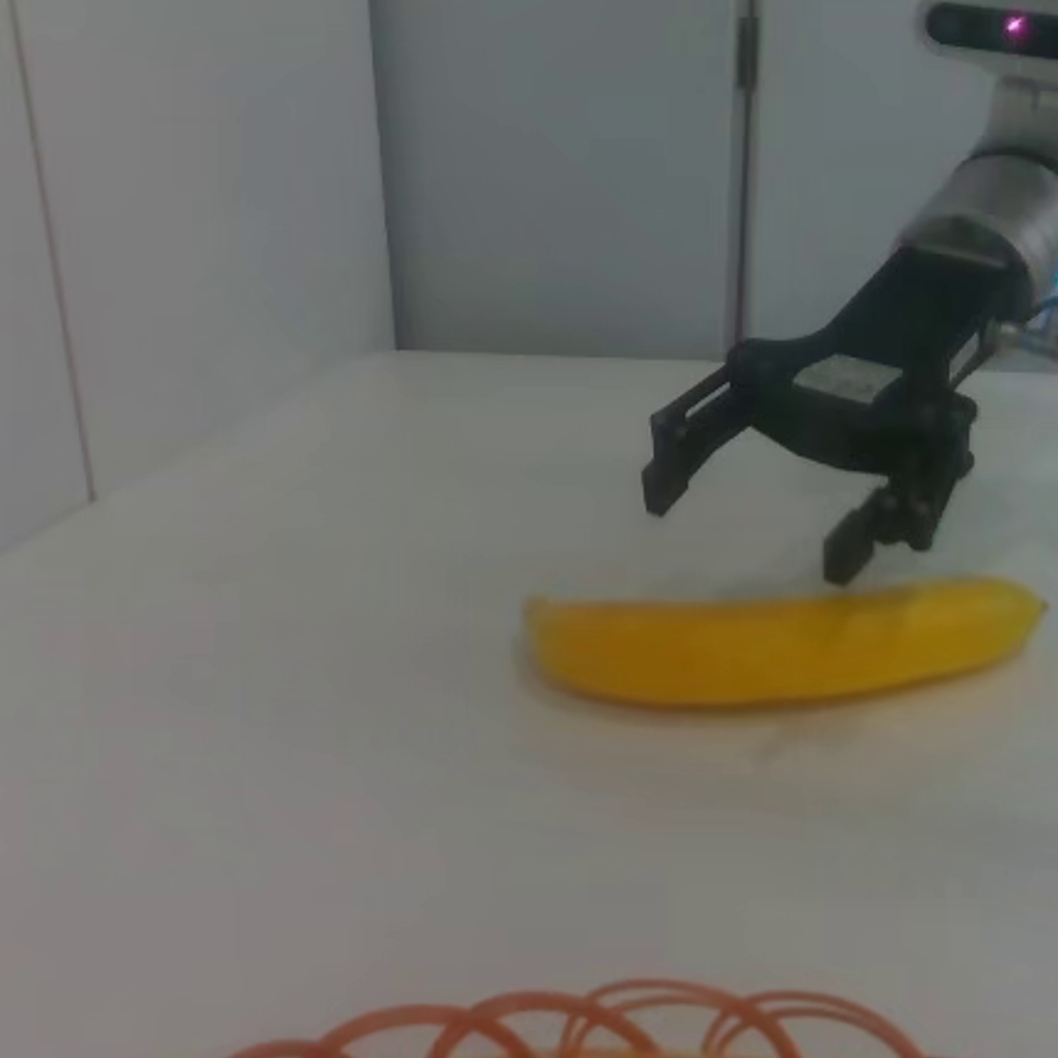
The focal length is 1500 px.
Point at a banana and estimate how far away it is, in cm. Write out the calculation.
Location: (783, 639)
Edge pixels: (534, 658), (1030, 634)
Span in pixels = √((1030 - 534)² + (658 - 634)²) = 497 px
Real span ≈ 17.9 cm
Distance from the camera = focal length × real span / span in pixels = 1500 × 17.9 / 497 = 54.0 cm
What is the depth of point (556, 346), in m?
1.084
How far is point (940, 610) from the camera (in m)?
0.540
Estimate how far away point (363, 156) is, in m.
1.062
